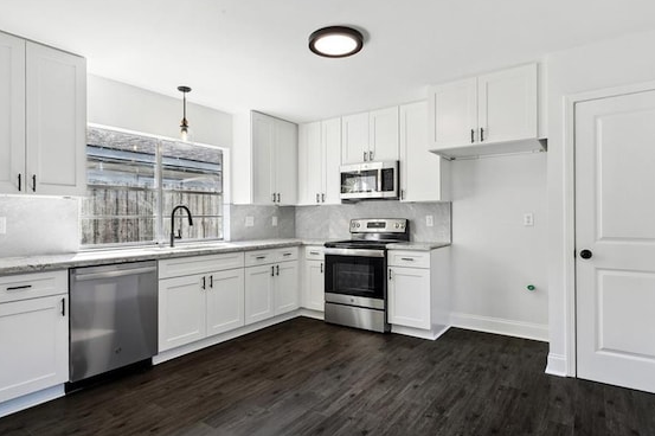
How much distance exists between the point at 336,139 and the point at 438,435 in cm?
336

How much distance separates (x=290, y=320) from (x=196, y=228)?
1.53m

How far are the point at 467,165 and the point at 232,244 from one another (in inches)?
105

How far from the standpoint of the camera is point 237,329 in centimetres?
388

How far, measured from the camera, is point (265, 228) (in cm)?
499

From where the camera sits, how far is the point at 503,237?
12.5 feet

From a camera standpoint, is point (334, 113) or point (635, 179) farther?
point (334, 113)

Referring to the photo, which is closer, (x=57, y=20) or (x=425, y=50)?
(x=57, y=20)

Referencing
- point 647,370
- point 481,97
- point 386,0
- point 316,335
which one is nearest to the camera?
point 386,0

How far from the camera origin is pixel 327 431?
2173mm

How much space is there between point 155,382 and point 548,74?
3.79 metres

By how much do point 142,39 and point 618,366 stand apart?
13.3ft

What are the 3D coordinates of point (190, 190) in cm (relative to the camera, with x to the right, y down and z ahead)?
(-153, -31, 418)

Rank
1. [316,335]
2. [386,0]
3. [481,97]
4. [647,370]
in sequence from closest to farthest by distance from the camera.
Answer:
1. [386,0]
2. [647,370]
3. [481,97]
4. [316,335]

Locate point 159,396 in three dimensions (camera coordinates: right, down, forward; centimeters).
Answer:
(-115, 122, 262)

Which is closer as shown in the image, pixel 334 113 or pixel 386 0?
pixel 386 0

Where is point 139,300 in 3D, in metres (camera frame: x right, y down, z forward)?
(-1.49, 0.65, 3.01)

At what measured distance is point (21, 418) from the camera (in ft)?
7.68

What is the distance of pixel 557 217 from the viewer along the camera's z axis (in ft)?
9.41

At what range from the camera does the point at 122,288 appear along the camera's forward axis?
114 inches

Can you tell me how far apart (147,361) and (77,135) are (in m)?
1.87

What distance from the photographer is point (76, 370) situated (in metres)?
2.64

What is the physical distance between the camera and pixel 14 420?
233 centimetres
